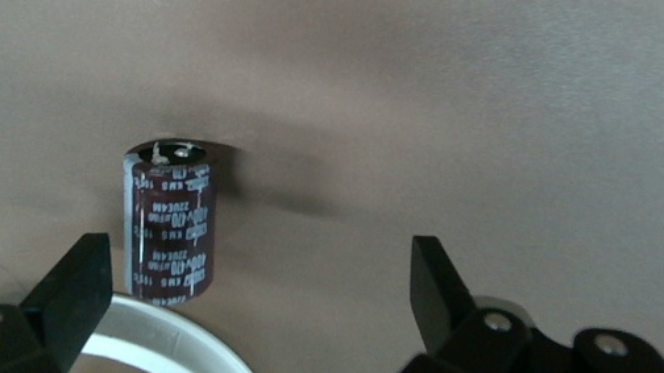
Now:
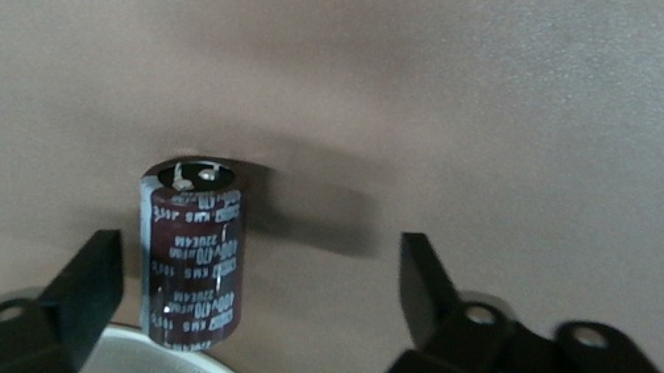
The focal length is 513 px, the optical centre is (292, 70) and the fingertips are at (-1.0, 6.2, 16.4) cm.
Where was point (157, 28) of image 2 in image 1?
[138, 27]
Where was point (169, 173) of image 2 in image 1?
[148, 151]
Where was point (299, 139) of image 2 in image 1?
[263, 121]
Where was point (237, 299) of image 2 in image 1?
[209, 259]
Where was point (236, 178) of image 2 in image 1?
[207, 155]
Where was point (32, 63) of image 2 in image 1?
[29, 59]
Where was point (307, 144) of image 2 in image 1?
[270, 126]
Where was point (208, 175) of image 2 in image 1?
[183, 153]
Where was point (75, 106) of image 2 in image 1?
[67, 95]
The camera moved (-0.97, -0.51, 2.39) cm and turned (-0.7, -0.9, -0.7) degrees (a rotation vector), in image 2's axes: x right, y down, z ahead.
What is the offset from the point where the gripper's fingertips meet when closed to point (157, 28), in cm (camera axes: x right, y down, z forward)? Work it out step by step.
Match in image 1: (138, 27)
Lens distortion: small
Corrected for the turn = (138, 27) rotated by (0.7, 0.9, 0.7) degrees = (147, 19)
Shift in x = 147 - 157 = -10 px
Pixels from centre = 147 - 292 = -145 px
Depth = (focal length * move right - pixels from centre * move ahead) / shift = (513 * (-0.97) - (-145) * 2.39) / (-10) = (-497.61 - (-346.55)) / (-10) = -151.06 / (-10) = 15.1 cm
Right of the camera = (x - centre x) * depth / focal length = (157 - 292) * 15.1 / 513 = -4.0 cm
Down from the camera = (y - centre y) * depth / focal length = (28 - 70) * 15.1 / 513 = -1.2 cm
From the fingertips = (right, down, depth) - fingertips = (-4.0, -1.2, 15.1) - (-1.0, 6.2, 16.4) = (-3.0, -7.4, -1.3) cm
Between the fingers? no
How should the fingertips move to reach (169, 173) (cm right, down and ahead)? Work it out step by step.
Match in image 1: (148, 151)
Lens distortion: small
Corrected for the turn = (148, 151) rotated by (0.7, 0.9, 0.7) degrees = (156, 143)
Shift in y = 143 - 173 = -30 px
Pixels from centre = 143 - 70 = 73 px
Depth = (focal length * move down - pixels from centre * move ahead) / shift = (513 * (-0.51) - 73 * 2.39) / (-30) = (-261.63 - 174.47) / (-30) = -436.1 / (-30) = 14.5 cm
Right of the camera = (x - centre x) * depth / focal length = (169 - 292) * 14.5 / 513 = -3.5 cm
Down from the camera = (y - centre y) * depth / focal length = (173 - 70) * 14.5 / 513 = 2.9 cm
From the fingertips = (right, down, depth) - fingertips = (-3.5, 2.9, 14.5) - (-1.0, 6.2, 16.4) = (-2.5, -3.3, -1.9) cm
Between the fingers? no
